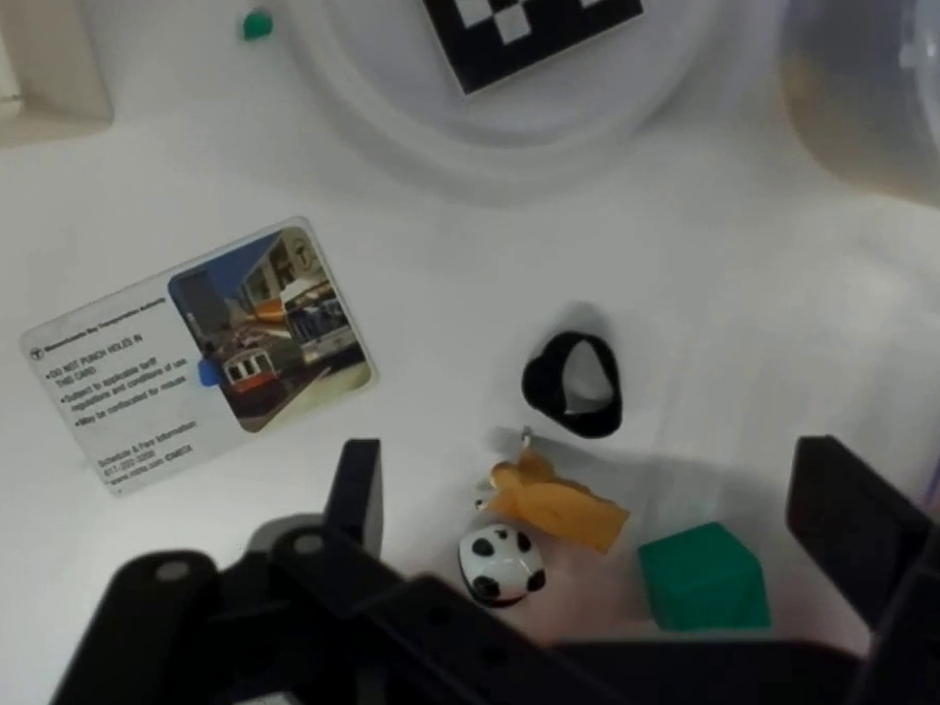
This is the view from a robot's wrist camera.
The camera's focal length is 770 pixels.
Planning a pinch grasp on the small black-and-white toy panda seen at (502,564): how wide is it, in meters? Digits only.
0.024

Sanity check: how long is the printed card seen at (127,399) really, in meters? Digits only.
0.087

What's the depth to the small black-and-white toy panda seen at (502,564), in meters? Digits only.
0.226

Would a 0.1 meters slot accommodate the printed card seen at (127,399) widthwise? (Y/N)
Y

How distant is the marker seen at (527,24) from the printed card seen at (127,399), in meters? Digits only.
0.151

